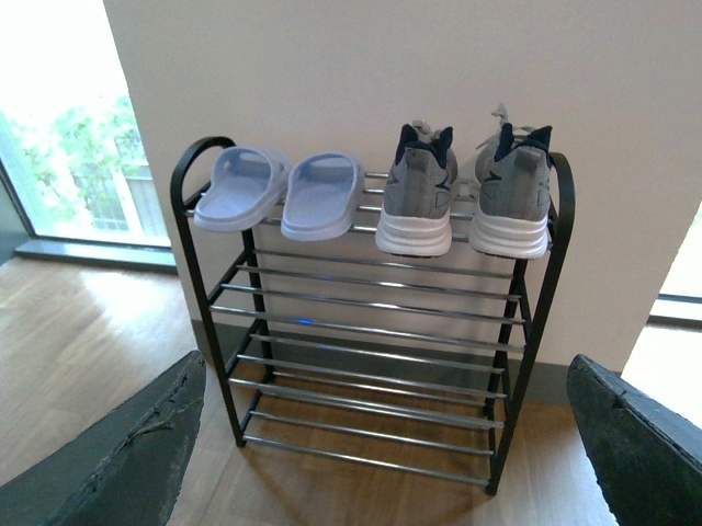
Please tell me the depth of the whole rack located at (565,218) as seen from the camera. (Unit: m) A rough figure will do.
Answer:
approx. 0.43 m
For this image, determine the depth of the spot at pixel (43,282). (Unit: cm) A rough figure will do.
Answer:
approx. 144 cm
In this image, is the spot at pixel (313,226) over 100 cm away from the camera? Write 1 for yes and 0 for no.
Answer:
0
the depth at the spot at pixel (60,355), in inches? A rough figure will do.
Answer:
approx. 45 in
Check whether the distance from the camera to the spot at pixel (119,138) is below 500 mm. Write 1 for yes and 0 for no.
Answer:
0
